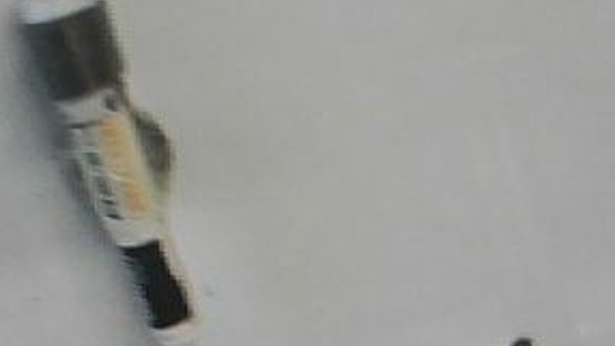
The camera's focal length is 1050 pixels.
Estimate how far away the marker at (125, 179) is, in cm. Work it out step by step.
True size ≈ 1.9 cm
Edges: (86, 193), (151, 171)
Size in pixels = sqrt((151 - 86)^2 + (193 - 171)^2) = 69 px
Depth = focal length * true size / size in pixels = 1050 * 1.9 / 69 = 28.9 cm
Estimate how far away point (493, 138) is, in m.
0.332
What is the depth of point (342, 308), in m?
0.345
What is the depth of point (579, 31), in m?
0.322
